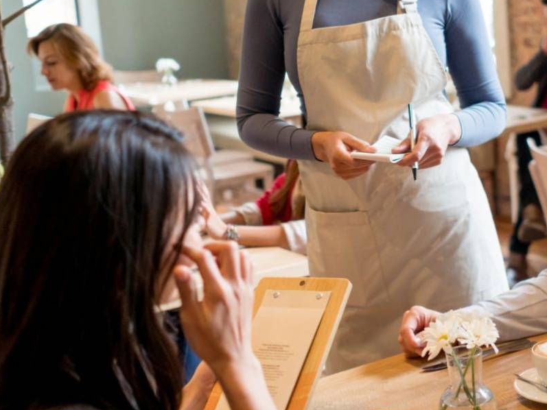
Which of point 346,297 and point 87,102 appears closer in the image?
point 346,297

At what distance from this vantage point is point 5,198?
1139 mm

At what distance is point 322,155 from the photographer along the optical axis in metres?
2.11

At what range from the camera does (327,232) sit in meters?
2.25

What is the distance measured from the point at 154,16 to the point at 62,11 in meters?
0.77

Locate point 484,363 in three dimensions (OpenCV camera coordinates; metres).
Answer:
(0.35, 0.26, 1.72)

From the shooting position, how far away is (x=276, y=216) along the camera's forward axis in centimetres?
339

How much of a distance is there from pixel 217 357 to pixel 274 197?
2.22 m

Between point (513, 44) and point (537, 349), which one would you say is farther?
point (513, 44)

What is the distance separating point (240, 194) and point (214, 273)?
620 cm

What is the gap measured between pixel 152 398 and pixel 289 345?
0.35m

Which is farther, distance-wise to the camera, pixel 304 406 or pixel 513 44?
pixel 513 44

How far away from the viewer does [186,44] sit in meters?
9.21

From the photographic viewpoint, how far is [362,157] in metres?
1.97

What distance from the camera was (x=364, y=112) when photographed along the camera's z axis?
2183mm

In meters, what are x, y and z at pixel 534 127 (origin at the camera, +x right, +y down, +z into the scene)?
(1.29, -0.38, 5.14)

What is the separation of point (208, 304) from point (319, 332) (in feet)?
1.12

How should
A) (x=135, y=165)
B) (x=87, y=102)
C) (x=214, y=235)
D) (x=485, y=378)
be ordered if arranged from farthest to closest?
(x=87, y=102) > (x=485, y=378) > (x=214, y=235) > (x=135, y=165)

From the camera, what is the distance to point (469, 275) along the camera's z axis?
7.24 feet

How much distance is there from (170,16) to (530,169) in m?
5.57

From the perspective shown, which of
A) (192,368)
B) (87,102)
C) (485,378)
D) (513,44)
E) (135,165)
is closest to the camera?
(135,165)

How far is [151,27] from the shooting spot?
907 cm

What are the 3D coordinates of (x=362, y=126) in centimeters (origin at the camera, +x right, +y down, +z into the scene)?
(18, -16, 218)
